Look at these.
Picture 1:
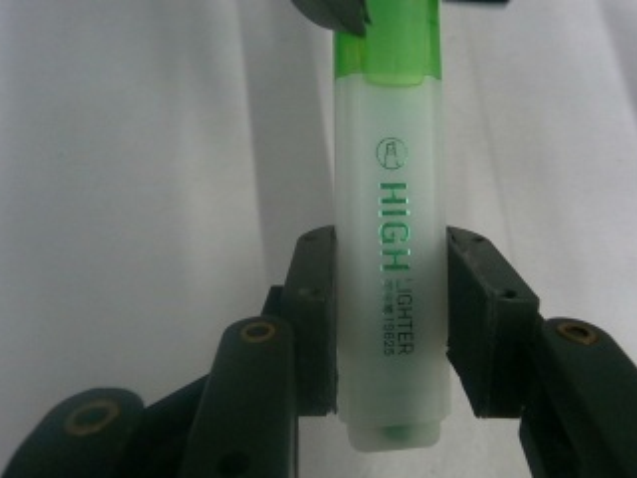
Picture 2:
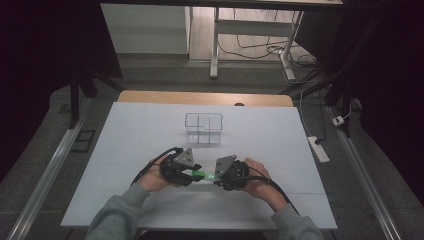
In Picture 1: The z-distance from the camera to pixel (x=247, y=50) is 15.7 centimetres.
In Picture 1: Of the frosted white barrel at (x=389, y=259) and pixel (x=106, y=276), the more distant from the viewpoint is pixel (x=106, y=276).
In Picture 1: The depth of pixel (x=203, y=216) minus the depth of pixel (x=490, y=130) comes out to -2.5 centimetres.
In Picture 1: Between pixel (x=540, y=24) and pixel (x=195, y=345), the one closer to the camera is pixel (x=195, y=345).
